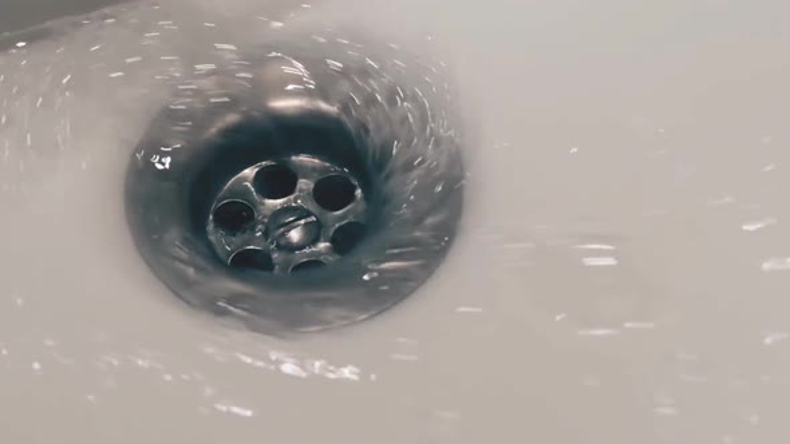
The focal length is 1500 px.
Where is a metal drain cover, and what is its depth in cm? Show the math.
Location: (297, 189)
Edges: (129, 215), (461, 165)
Apparent span = √((461 - 129)² + (215 - 165)²) = 336 px
Actual span ≈ 7.0 cm
Depth = focal length · actual span / apparent span = 1500 · 7.0 / 336 = 31.2 cm
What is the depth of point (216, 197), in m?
0.32
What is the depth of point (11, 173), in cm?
30.4
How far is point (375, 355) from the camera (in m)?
0.28
